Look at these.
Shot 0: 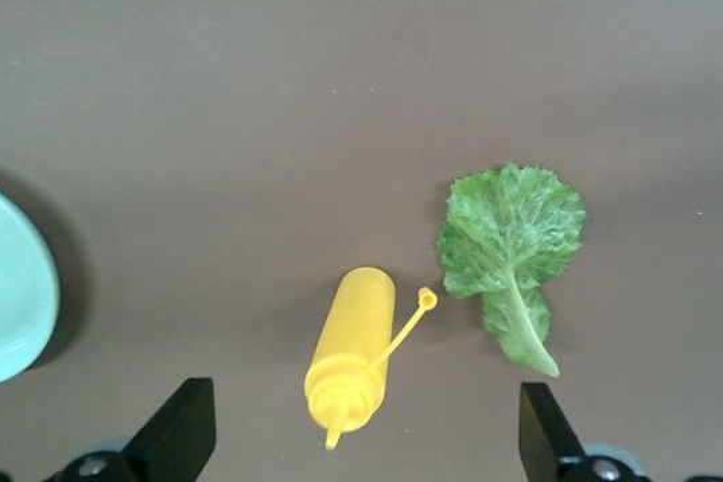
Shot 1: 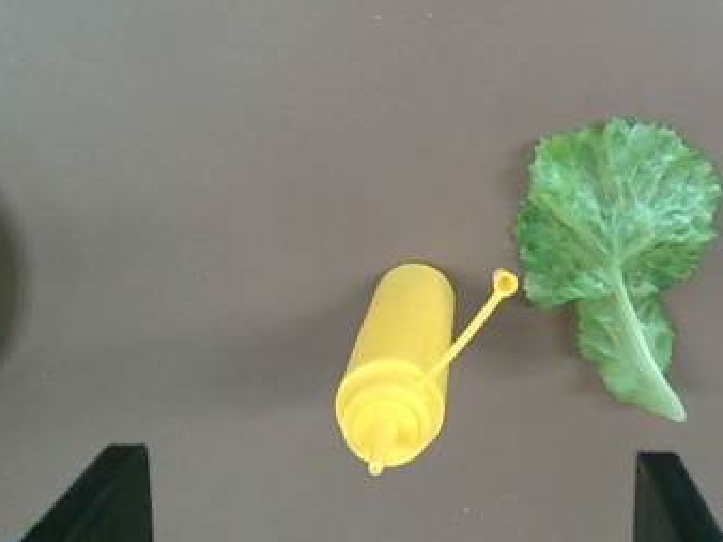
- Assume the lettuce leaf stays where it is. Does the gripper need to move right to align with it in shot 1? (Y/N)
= Y
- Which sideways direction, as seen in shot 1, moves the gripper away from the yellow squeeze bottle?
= right
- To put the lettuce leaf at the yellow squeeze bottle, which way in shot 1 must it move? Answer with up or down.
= down
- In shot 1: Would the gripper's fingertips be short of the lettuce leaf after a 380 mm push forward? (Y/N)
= N
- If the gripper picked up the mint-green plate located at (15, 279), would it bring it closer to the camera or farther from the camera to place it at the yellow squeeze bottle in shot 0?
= closer
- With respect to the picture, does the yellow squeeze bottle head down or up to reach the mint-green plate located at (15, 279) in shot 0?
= up
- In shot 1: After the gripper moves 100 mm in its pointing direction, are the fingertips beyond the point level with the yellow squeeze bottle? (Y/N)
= N
